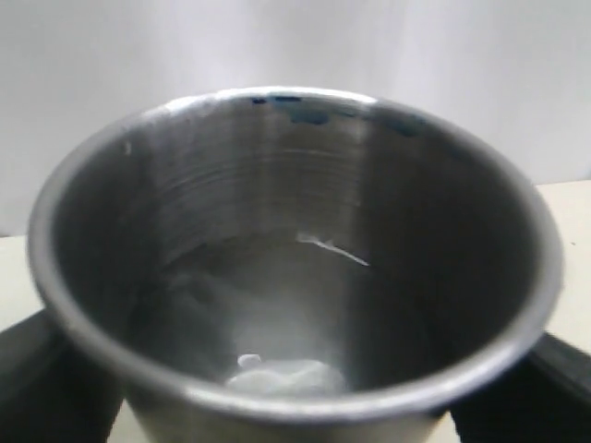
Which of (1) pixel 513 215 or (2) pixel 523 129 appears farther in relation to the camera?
(2) pixel 523 129

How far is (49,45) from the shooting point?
192 millimetres

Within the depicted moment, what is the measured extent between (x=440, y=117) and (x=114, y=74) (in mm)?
176

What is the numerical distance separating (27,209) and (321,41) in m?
0.174

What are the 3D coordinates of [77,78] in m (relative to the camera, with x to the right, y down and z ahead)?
(-0.096, -0.054, 0.204)

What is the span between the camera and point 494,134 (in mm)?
287

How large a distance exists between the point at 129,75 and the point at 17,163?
7.2cm

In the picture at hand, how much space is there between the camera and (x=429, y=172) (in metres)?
0.115

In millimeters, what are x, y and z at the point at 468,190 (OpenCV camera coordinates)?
(40, -2, 104)

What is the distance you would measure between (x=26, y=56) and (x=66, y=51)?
0.016 metres

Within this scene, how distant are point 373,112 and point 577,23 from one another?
20.6cm

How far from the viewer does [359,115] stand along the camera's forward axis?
0.121 meters

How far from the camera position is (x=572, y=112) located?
0.962ft

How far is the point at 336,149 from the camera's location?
0.423ft

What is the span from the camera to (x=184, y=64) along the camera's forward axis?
21.2cm

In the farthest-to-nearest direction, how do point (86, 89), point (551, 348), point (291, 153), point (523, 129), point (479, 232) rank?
point (523, 129) → point (86, 89) → point (291, 153) → point (479, 232) → point (551, 348)

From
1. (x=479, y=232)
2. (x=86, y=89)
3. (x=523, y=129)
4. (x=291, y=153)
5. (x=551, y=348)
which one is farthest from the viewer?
(x=523, y=129)

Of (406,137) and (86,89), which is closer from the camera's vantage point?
(406,137)

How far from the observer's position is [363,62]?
9.21 inches

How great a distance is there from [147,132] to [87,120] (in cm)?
12.9

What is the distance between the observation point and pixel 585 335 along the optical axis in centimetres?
21.3

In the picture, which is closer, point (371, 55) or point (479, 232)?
point (479, 232)

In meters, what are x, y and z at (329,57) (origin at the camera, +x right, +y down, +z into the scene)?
(0.018, -0.071, 0.227)
